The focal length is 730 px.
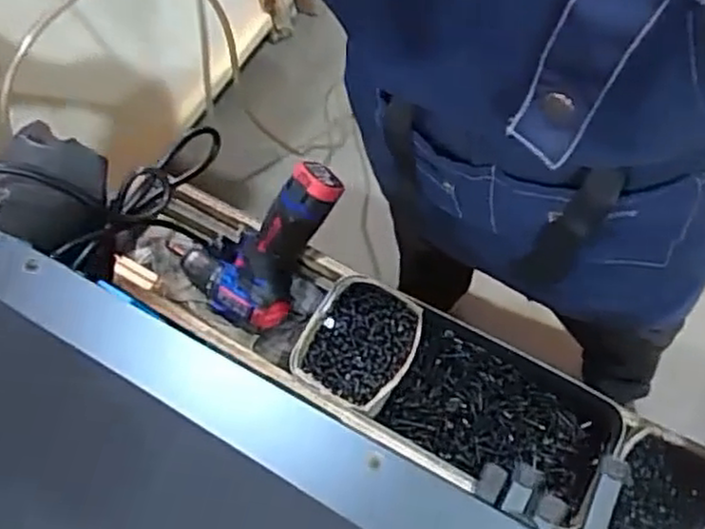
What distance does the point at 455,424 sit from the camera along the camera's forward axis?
0.731 meters

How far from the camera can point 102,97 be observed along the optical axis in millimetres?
1320

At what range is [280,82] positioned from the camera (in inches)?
65.17

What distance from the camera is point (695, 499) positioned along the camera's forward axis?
661 mm

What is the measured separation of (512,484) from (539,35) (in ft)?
1.505

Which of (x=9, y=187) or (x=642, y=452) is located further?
(x=642, y=452)

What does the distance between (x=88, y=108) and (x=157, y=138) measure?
5.76 inches

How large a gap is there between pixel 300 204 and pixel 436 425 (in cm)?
26.3

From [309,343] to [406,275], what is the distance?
0.549m

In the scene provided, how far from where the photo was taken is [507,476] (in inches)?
25.30

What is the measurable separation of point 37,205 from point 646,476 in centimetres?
58.2

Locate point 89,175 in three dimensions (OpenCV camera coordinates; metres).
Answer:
(-0.201, -0.071, 0.594)

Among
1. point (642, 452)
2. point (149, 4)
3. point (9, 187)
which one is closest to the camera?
point (9, 187)

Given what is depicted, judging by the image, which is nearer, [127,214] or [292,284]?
[127,214]

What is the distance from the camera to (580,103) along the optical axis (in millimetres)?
276

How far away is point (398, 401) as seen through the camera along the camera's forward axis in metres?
0.736

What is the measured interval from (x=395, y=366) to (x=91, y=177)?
333 mm

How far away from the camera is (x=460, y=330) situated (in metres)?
0.748

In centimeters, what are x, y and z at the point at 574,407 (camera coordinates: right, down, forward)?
(23.3, 14.7, 73.5)

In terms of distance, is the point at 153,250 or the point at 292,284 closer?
the point at 292,284

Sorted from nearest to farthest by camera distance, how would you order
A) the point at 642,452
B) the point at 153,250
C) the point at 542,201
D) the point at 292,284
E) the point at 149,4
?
the point at 542,201 < the point at 642,452 < the point at 292,284 < the point at 153,250 < the point at 149,4

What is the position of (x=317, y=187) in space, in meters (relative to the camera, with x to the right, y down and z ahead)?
(-0.031, -0.081, 0.762)

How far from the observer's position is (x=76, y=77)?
4.179 ft
